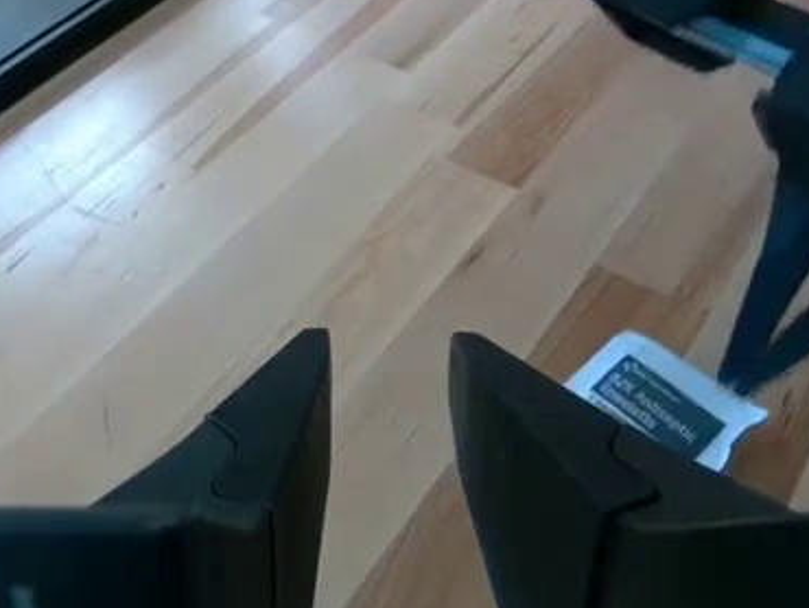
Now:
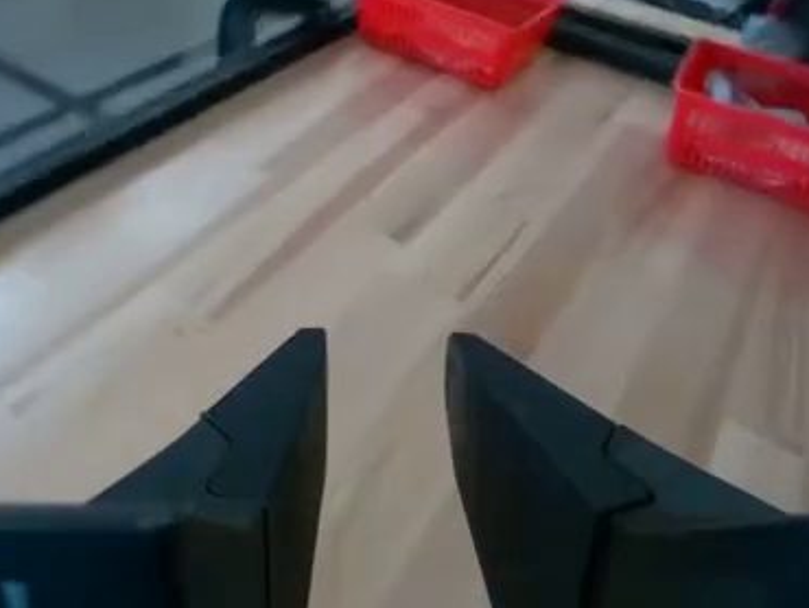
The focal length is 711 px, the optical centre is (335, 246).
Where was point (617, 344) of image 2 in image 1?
[641, 151]
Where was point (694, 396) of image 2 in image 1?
[728, 202]
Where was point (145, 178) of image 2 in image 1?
[150, 39]
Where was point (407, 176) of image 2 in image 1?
out of view
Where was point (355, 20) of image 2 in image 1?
out of view
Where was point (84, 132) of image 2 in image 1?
[90, 1]
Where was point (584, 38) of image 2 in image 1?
out of view
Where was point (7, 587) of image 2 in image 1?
on the gripper
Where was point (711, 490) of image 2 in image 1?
on the gripper
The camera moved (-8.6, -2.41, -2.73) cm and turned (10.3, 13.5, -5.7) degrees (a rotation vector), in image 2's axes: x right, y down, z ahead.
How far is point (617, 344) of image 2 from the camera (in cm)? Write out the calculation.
Same point in image 1: (641, 151)
Lens distortion: small
Corrected for the turn = (641, 151) rotated by (-10.3, -13.5, 5.7) degrees = (458, 302)
Parallax in x = 458 - 617 = -159 px
Pixels from centre = 458 - 335 = 123 px
Depth = (focal length * move right - pixels from centre * move ahead) / parallax = (711 * (-8.6) - 123 * (-2.73)) / (-159) = (-6114.6 - (-335.79)) / (-159) = -5778.81 / (-159) = 36.3 cm
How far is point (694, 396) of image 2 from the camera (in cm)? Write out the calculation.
Same point in image 1: (728, 202)
Lens distortion: small
Corrected for the turn = (728, 202) rotated by (-10.3, -13.5, 5.7) degrees = (530, 357)
Parallax in x = 530 - 694 = -164 px
Pixels from centre = 530 - 335 = 195 px
Depth = (focal length * move right - pixels from centre * move ahead) / parallax = (711 * (-8.6) - 195 * (-2.73)) / (-164) = (-6114.6 - (-532.35)) / (-164) = -5582.25 / (-164) = 34.0 cm
